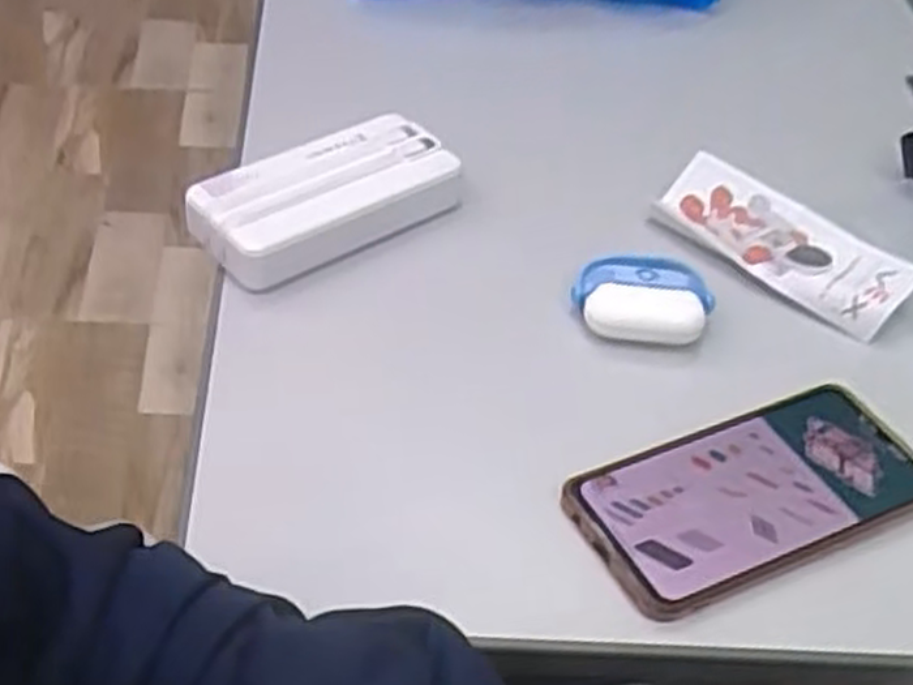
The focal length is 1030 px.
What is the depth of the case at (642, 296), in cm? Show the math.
Edges: (572, 297), (713, 304)
Actual size ≈ 7.2 cm
Apparent size = √((713 − 572)² + (304 − 297)²) = 141 px
Depth = focal length × actual size / apparent size = 1030 × 7.2 / 141 = 52.6 cm
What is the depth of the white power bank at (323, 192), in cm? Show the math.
Edges: (204, 248), (455, 154)
Actual size ≈ 14.6 cm
Apparent size = √((455 − 204)² + (248 − 154)²) = 268 px
Depth = focal length × actual size / apparent size = 1030 × 14.6 / 268 = 56.1 cm
